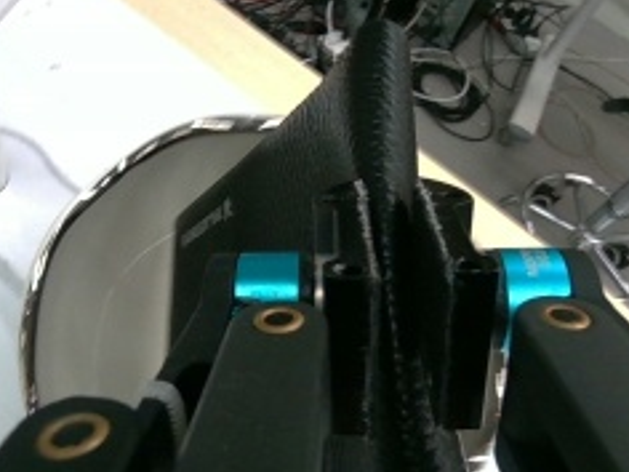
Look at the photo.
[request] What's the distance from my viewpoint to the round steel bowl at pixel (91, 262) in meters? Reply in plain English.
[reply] The distance from the camera to the round steel bowl at pixel (91, 262) comes out to 0.17 meters.
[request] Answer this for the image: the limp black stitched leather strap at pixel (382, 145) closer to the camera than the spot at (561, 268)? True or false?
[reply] false
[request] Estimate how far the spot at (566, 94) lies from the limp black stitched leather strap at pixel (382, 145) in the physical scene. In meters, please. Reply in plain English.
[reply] Between the limp black stitched leather strap at pixel (382, 145) and the spot at (566, 94), the distance is 1.73 meters.
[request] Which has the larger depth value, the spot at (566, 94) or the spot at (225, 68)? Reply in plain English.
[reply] Of the spot at (566, 94) and the spot at (225, 68), the one with the larger depth is the spot at (566, 94).
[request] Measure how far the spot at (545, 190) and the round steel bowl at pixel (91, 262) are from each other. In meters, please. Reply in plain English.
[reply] Measured in 3D, the distance from the spot at (545, 190) to the round steel bowl at pixel (91, 262) is 1.28 meters.
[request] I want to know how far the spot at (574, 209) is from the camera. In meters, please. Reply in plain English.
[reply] From the viewpoint of this photo, the spot at (574, 209) is 1.27 meters away.
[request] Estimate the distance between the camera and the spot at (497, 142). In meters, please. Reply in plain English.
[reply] The distance from the camera to the spot at (497, 142) is 1.43 meters.
